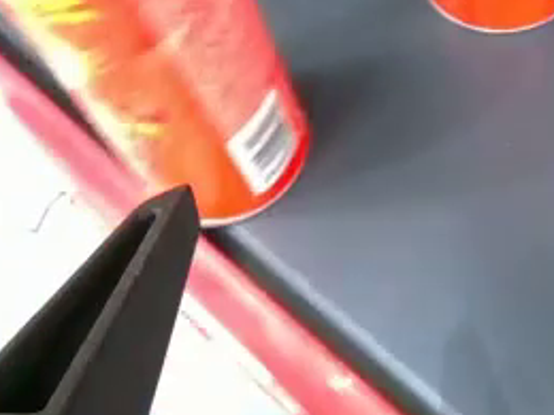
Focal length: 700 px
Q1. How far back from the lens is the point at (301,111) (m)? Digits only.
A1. 0.263

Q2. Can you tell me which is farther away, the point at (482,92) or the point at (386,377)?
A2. point at (482,92)

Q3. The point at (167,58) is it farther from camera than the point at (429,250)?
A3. No.

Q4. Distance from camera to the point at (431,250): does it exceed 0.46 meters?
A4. No.

